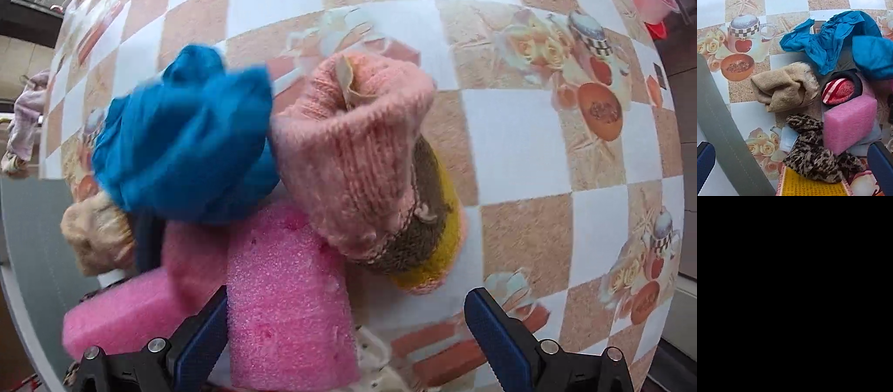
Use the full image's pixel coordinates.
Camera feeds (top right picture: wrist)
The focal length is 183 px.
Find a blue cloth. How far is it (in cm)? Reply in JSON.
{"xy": [882, 57], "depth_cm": 18.8}
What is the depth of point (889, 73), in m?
0.187
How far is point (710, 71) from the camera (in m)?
0.263
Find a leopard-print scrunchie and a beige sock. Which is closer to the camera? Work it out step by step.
Leopard-print scrunchie: at (813, 150), depth: about 17.3 cm
Beige sock: at (786, 88), depth: about 20.2 cm
Compare the depths: 17.3 < 20.2
Answer: leopard-print scrunchie
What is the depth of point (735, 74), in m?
0.261
